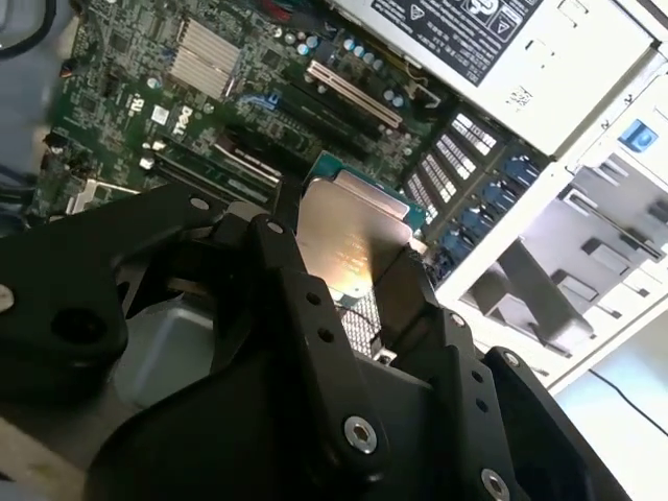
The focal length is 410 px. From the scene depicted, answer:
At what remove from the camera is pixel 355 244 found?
0.495 feet

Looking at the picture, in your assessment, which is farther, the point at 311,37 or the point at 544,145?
the point at 311,37

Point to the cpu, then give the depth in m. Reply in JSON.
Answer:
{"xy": [351, 241], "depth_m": 0.150}

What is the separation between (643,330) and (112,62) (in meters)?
0.707

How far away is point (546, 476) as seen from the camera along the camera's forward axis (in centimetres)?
8.9

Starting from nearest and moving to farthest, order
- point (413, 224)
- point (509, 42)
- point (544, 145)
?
point (413, 224)
point (509, 42)
point (544, 145)

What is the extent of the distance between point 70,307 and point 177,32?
1.038 ft

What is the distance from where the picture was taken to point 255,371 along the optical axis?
75 mm

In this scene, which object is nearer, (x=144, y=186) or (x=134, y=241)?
(x=134, y=241)

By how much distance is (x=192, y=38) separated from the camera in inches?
12.36

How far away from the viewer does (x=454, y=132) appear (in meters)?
0.333

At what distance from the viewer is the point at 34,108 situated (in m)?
0.356

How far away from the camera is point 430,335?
0.371ft

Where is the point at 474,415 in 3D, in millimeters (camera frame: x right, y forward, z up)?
(27, 79, -32)

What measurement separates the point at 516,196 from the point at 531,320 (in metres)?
0.313

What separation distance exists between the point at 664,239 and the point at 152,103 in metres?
0.529

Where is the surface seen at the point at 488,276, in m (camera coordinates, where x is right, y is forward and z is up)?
(0.173, 0.457, -0.029)

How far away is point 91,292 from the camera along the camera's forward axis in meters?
0.068
